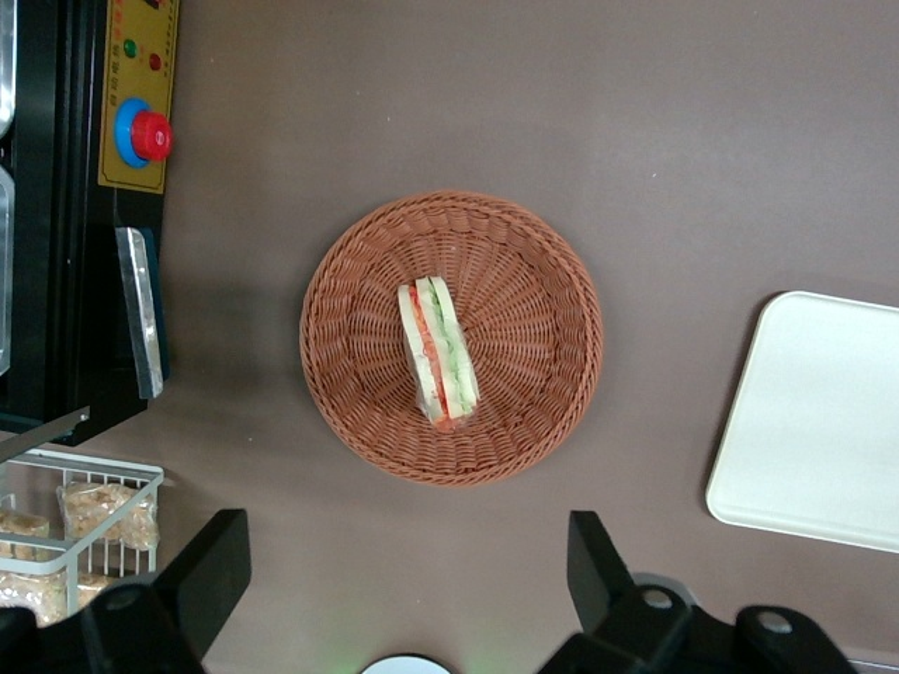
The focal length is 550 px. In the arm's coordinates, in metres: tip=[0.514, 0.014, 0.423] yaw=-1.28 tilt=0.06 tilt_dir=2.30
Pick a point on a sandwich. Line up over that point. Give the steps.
Sandwich: at (437, 350)
Spot straight below the gripper: (459, 328)
Offset right in the picture ~ -0.019 m
Offset up in the picture ~ -0.017 m
Picture right, in the arm's axes = (cos(yaw), sin(yaw)) = (cos(-1.28), sin(-1.28)) = (0.287, -0.958)
Picture up, in the arm's axes = (-sin(yaw), cos(yaw)) = (0.958, 0.287)
Move = offset right * picture right + offset up * picture up = -0.019 * (0.287, -0.958) + (-0.017) * (0.958, 0.287) = (-0.022, 0.013) m
New position = tip + move = (0.514, 0.014) + (-0.022, 0.013) = (0.492, 0.027) m
Distance to move = sqrt((-0.022)**2 + 0.013**2) = 0.026 m
Lined up already (within 0.02 m)? 0.026 >= 0.02, so no
